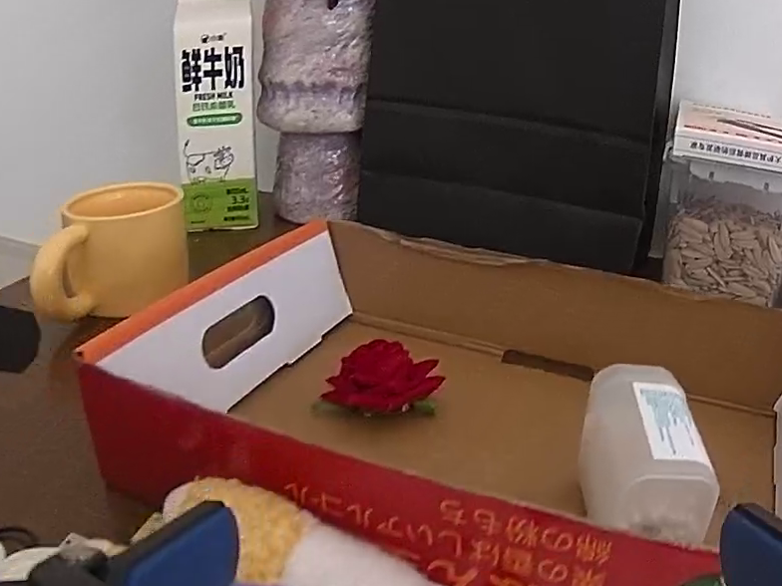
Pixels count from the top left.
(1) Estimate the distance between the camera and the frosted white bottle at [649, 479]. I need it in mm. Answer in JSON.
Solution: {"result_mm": 262}
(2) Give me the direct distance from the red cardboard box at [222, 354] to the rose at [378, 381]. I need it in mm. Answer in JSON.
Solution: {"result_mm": 92}
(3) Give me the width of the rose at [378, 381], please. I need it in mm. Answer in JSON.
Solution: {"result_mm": 51}
